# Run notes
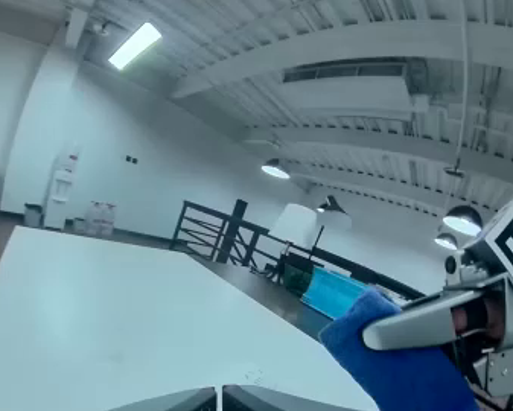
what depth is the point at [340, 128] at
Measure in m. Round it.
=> 3.7 m
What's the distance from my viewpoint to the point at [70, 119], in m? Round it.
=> 2.6 m
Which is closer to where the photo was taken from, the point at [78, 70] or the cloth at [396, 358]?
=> the cloth at [396, 358]
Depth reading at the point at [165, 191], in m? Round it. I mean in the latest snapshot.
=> 3.9 m
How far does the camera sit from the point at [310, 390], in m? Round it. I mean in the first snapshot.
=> 0.3 m
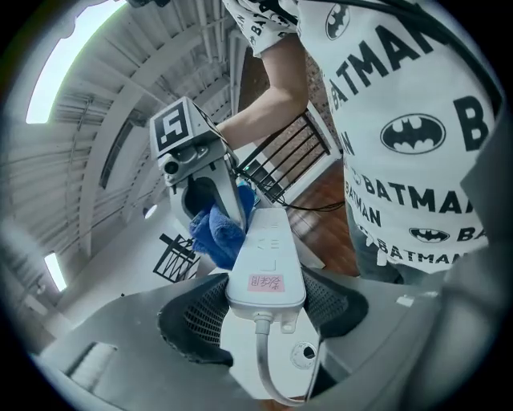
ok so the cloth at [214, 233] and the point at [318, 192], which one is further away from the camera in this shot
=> the point at [318, 192]
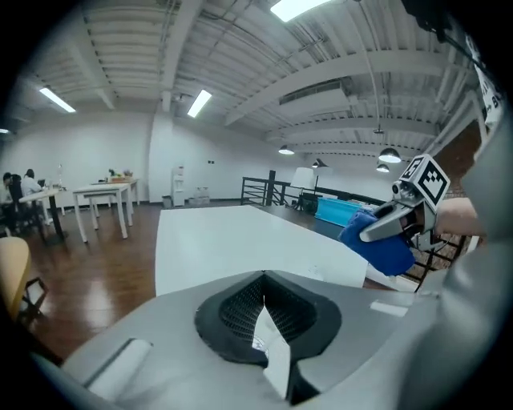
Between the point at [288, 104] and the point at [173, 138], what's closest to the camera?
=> the point at [288, 104]
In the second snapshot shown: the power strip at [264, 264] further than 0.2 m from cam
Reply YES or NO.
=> NO
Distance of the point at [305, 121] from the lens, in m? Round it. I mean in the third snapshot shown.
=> 3.0 m
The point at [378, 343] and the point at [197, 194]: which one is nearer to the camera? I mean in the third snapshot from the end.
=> the point at [378, 343]
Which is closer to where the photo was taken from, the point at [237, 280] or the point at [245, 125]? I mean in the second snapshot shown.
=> the point at [237, 280]
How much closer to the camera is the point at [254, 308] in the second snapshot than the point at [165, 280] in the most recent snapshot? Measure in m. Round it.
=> 0.1 m
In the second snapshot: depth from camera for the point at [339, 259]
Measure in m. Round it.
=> 0.8 m
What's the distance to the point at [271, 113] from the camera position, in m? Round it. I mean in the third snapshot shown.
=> 2.8 m
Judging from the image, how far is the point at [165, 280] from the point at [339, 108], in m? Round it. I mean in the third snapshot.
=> 3.1 m
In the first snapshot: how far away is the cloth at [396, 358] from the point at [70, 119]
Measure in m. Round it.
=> 3.9 m
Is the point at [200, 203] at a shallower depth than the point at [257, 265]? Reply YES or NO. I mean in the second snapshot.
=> NO
